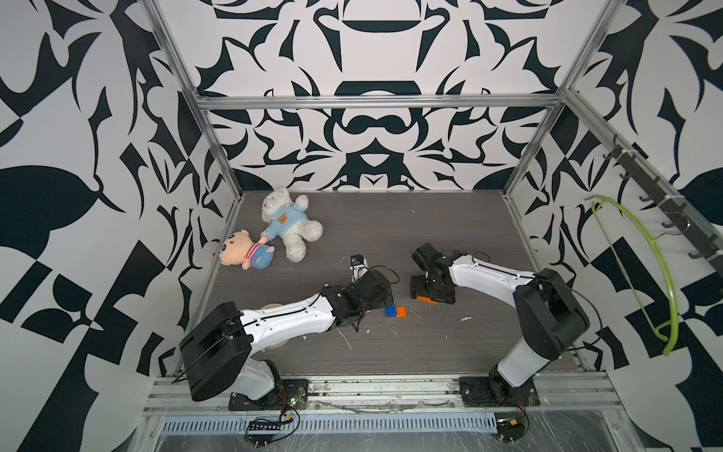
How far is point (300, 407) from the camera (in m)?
0.726
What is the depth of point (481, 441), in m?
0.696
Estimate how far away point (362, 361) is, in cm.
80.7
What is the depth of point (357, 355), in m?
0.819
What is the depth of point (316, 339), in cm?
84.7
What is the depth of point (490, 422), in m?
0.720
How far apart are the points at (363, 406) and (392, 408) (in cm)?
7.4
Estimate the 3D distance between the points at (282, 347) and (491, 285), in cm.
60.0
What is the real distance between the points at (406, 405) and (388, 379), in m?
0.075
